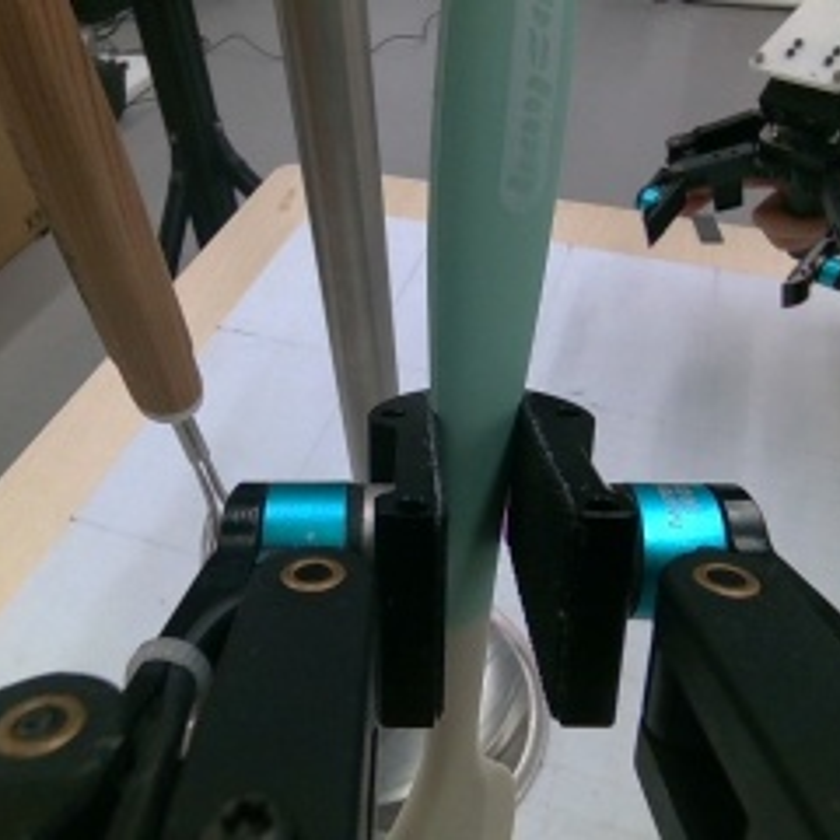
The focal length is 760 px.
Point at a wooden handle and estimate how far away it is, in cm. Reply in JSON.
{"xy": [106, 225], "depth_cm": 14.4}
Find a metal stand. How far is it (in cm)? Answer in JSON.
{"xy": [211, 180], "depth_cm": 151.1}
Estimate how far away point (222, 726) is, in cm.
5.2
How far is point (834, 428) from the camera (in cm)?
52.2
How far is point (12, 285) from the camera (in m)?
1.746
